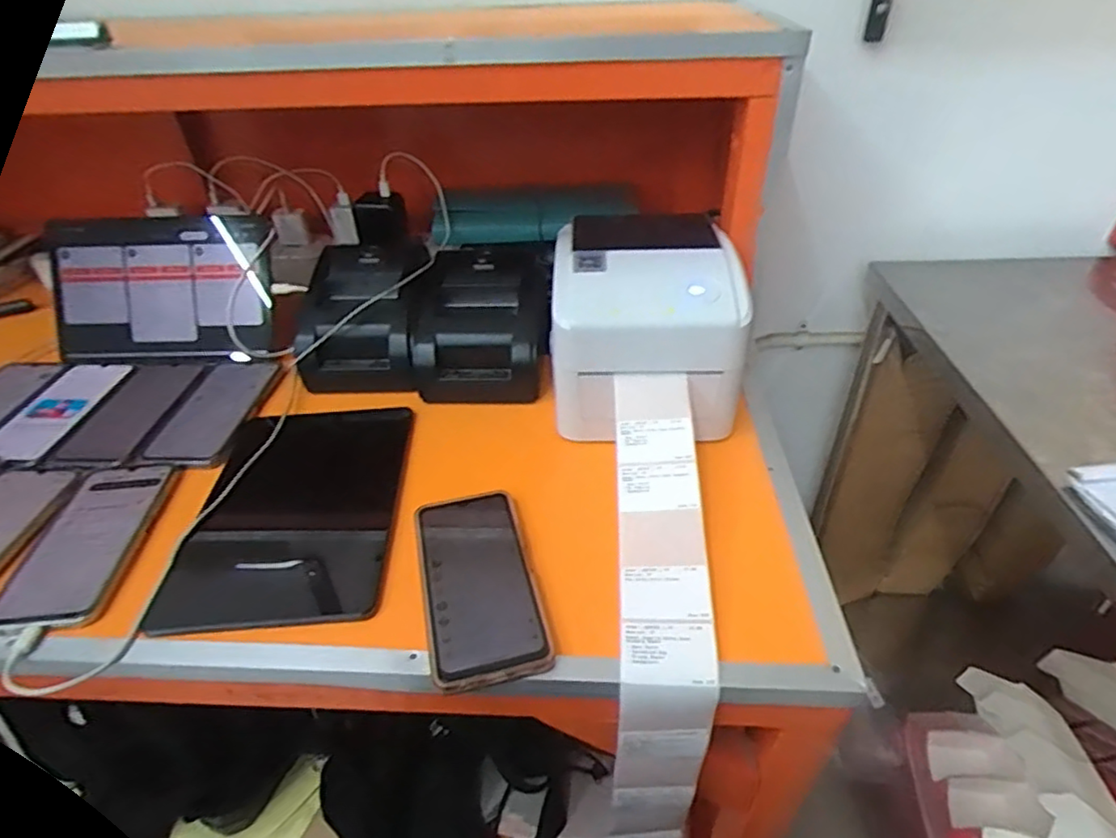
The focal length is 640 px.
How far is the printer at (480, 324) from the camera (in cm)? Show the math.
Edge pixels: (480, 246), (480, 404)
Real span parallel to the image plane ~ 16.9 cm
Span in the image = 404 - 246 = 158 px
Distance from the camera = focal length * real span / span in the image = 640 * 16.9 / 158 = 68.5 cm
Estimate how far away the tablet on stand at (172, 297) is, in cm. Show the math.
Edge pixels: (51, 290), (271, 281)
Real span parallel to the image plane ~ 25.6 cm
Span in the image = sqrt((271 - 51)**2 + (290 - 281)**2) = 220 px
Distance from the camera = focal length * real span / span in the image = 640 * 25.6 / 220 = 74.5 cm
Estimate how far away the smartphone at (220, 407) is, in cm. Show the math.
Edge pixels: (141, 461), (278, 364)
Real span parallel to the image plane ~ 17.2 cm
Span in the image = sqrt((278 - 141)**2 + (461 - 364)**2) = 168 px
Distance from the camera = focal length * real span / span in the image = 640 * 17.2 / 168 = 65.5 cm
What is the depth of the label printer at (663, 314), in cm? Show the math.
Edge pixels: (608, 215), (608, 442)
Real span parallel to the image plane ~ 21.9 cm
Span in the image = 442 - 215 = 227 px
Distance from the camera = focal length * real span / span in the image = 640 * 21.9 / 227 = 61.7 cm
